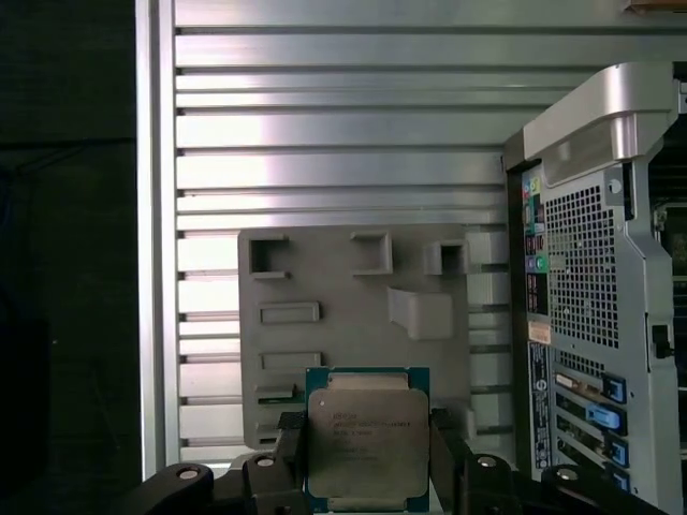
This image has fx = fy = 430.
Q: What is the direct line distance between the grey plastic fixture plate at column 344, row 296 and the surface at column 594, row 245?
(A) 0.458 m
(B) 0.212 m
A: B
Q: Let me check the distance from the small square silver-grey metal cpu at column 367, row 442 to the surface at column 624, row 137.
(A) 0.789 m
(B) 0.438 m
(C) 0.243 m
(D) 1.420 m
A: C
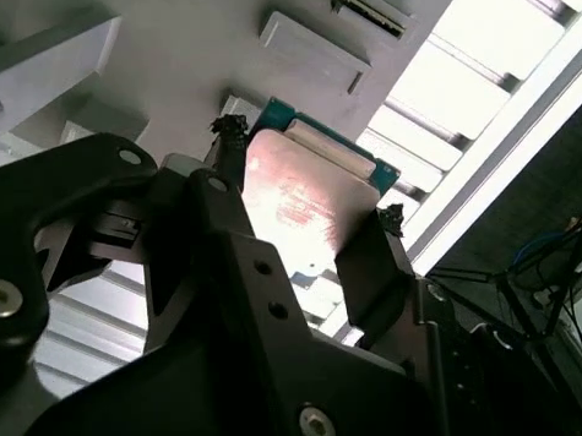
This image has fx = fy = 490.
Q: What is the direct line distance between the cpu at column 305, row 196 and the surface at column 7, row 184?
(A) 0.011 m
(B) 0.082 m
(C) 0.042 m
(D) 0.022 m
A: B
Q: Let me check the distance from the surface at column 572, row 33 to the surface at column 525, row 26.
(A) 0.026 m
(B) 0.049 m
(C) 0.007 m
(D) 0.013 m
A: A
